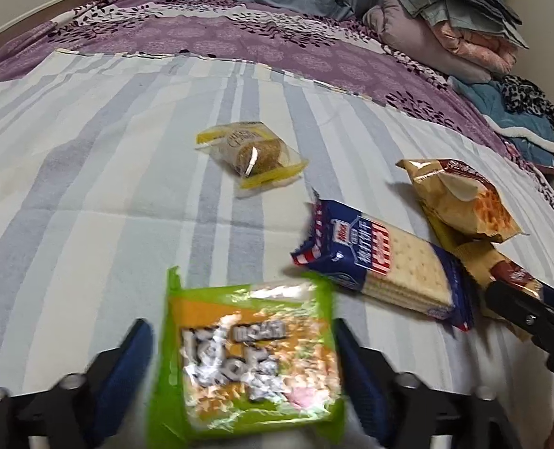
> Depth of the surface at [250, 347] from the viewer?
11 centimetres
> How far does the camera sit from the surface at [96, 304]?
11 centimetres
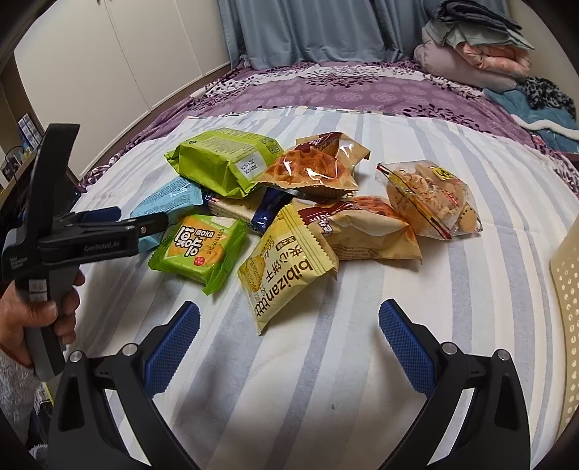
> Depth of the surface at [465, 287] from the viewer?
12 centimetres
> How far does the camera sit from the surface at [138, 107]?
65 centimetres
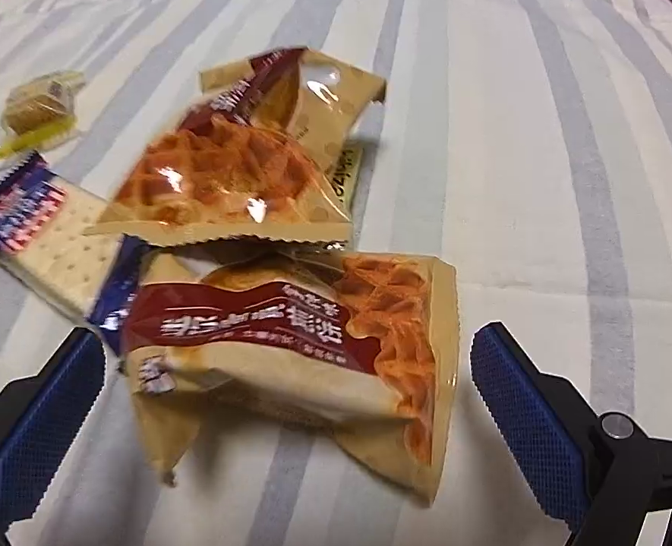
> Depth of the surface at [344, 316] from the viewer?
13 centimetres
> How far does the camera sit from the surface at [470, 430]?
13 centimetres
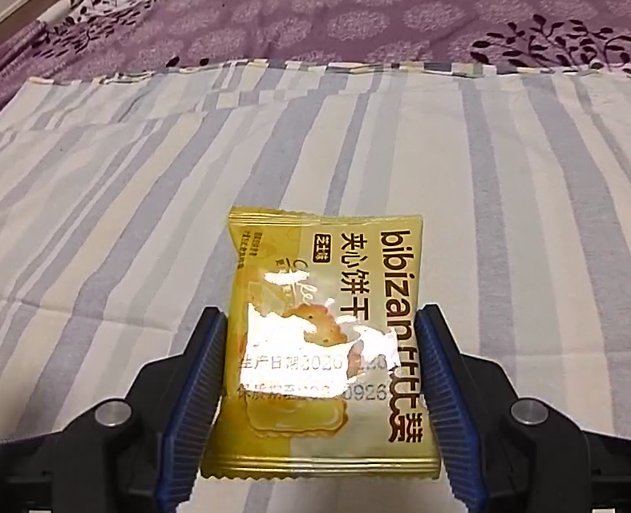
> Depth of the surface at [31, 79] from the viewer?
73 centimetres
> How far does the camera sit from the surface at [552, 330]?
23 centimetres
